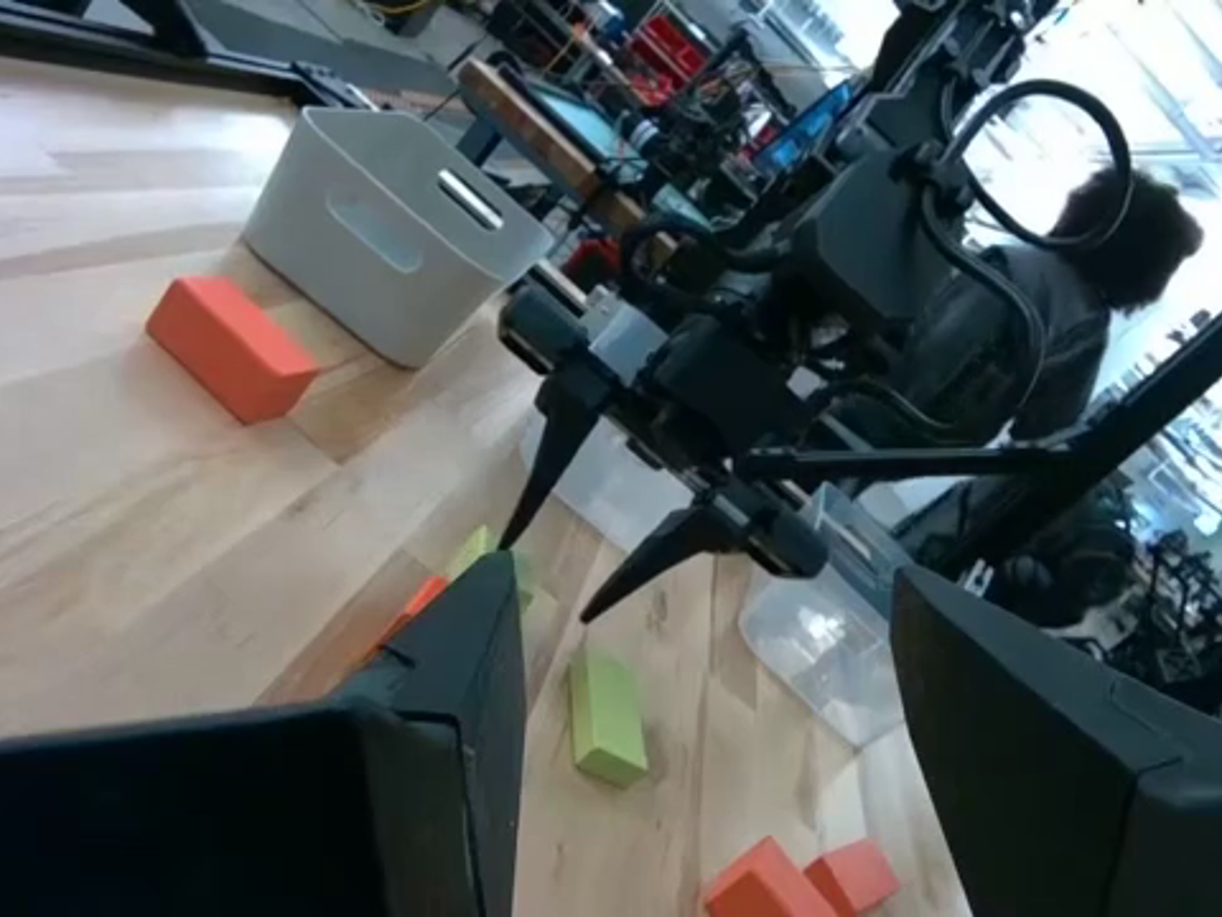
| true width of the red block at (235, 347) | 4.0 centimeters |
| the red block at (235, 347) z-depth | 34.6 centimeters |
